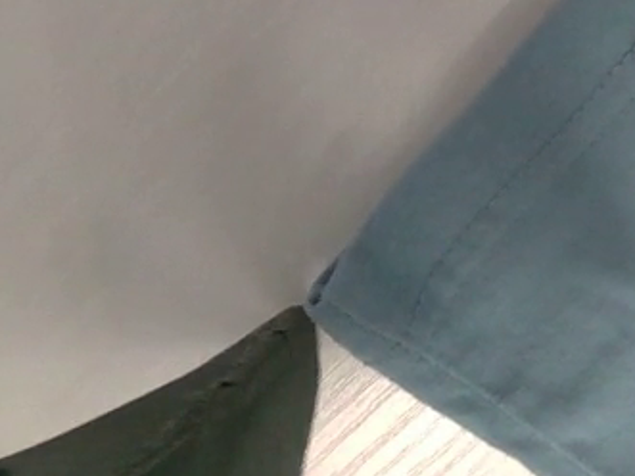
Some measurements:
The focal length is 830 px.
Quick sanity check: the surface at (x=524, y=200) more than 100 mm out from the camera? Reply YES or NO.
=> YES
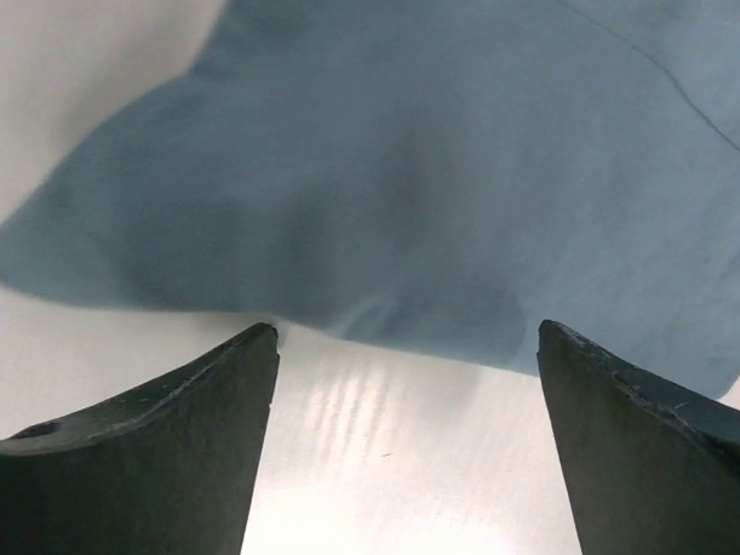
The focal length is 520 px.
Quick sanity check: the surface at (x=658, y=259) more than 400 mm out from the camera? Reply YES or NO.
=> NO
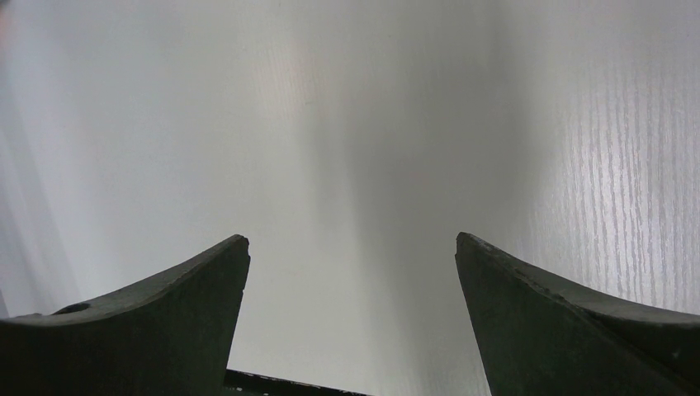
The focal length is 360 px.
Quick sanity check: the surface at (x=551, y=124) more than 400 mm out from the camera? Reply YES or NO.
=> NO
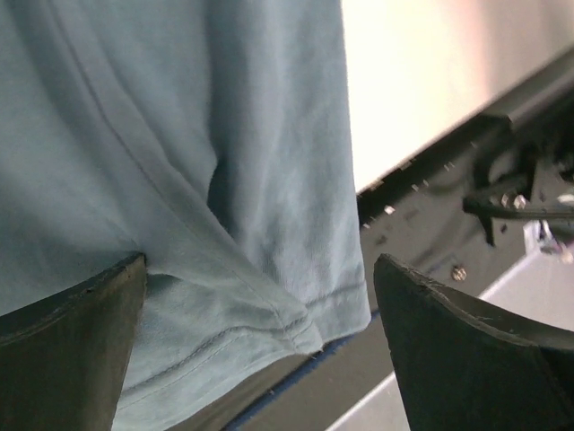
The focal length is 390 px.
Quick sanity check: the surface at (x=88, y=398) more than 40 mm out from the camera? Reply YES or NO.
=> YES
